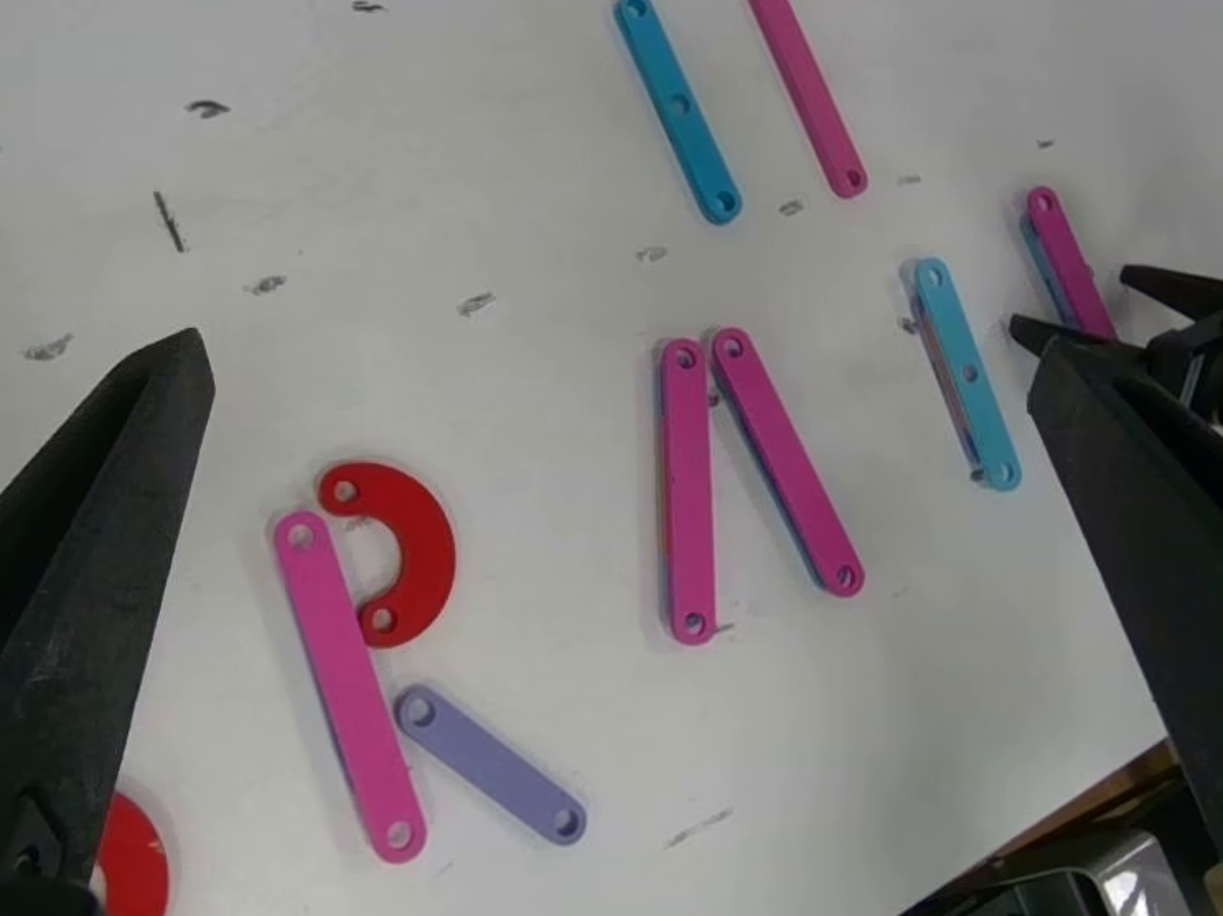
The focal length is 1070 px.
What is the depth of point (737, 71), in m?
0.522
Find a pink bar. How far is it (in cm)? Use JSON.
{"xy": [684, 379], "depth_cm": 46.1}
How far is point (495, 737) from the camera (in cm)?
40.2
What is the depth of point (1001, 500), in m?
0.523
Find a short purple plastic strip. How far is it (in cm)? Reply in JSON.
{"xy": [435, 722], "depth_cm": 39.6}
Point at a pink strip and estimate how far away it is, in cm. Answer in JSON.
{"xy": [310, 569], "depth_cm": 38.6}
